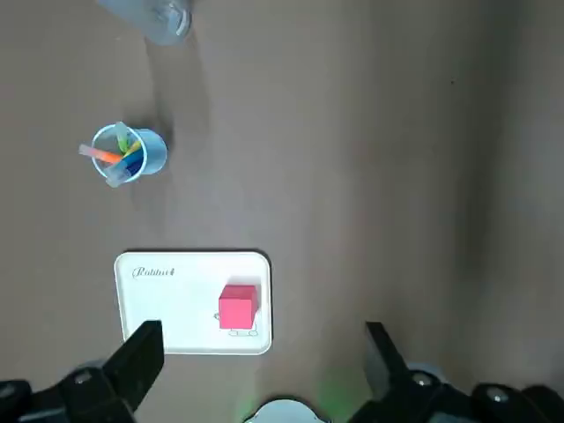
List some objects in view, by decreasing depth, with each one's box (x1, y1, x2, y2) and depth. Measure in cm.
- white rectangular tray: [115, 251, 272, 355], 68.2 cm
- pink cube: [219, 285, 258, 330], 61.7 cm
- light blue cup: [92, 124, 167, 183], 57.3 cm

